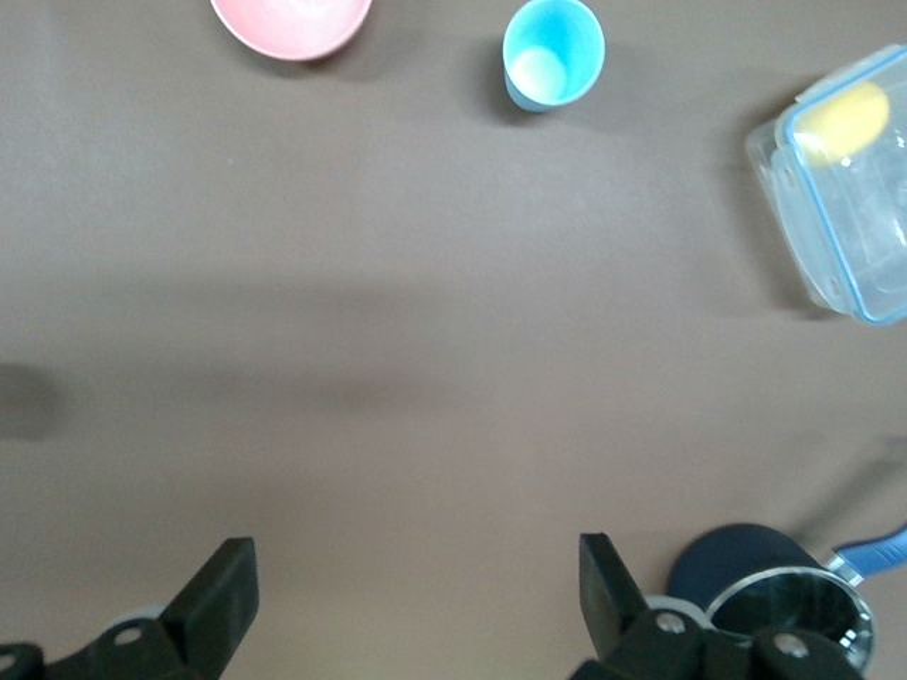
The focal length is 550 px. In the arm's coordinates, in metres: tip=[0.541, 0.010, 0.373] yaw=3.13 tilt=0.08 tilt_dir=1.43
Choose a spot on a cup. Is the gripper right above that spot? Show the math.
Cup: at (553, 36)
Where the gripper would land: (445, 329)
Error right in the picture: about 0.095 m
Error up in the picture: about 0.254 m
Picture right, in the arm's axes = (cos(yaw), sin(yaw)) = (cos(3.13), sin(3.13)) = (-1.000, 0.012)
Picture up, in the arm's axes = (-sin(yaw), cos(yaw)) = (-0.012, -1.000)
Move = error right * picture right + error up * picture up = 0.095 * (-1.000, 0.012) + 0.254 * (-0.012, -1.000) = (-0.098, -0.253) m
Goal = tip + move = (0.541, 0.010) + (-0.098, -0.253) = (0.443, -0.243) m
Distance to move = sqrt((-0.098)^2 + (-0.253)^2) = 0.271 m
Lined up (within 0.02 m)? 0.271 >= 0.02, so no
